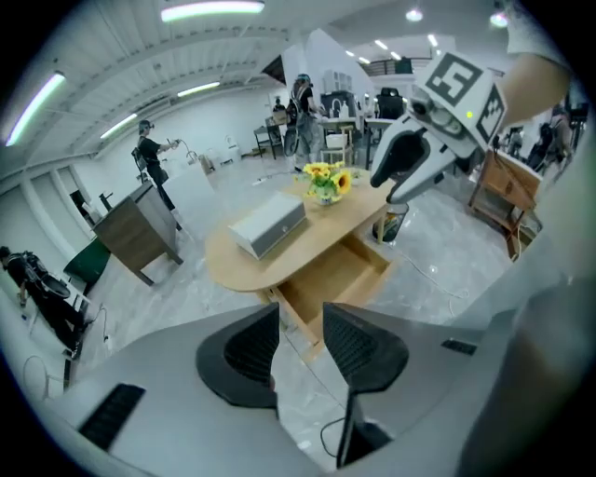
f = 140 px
the spot at pixel x=314, y=132 z-depth:
1723 mm
the spot at pixel x=178, y=279 distance from viewpoint:
957 mm
nearer of the spot at pixel x=238, y=184 and the spot at pixel x=385, y=233:
the spot at pixel x=385, y=233
greater camera distance (the spot at pixel x=382, y=175, the spot at pixel x=262, y=294):
the spot at pixel x=262, y=294
